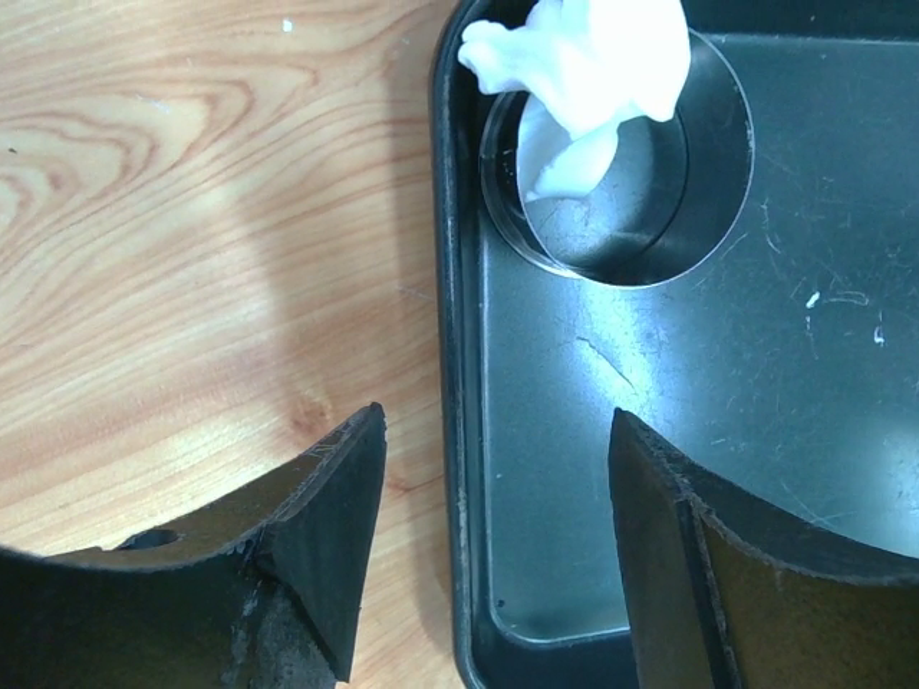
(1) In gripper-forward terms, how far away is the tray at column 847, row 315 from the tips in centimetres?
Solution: 7.2
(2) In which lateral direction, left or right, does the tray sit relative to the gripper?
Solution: right
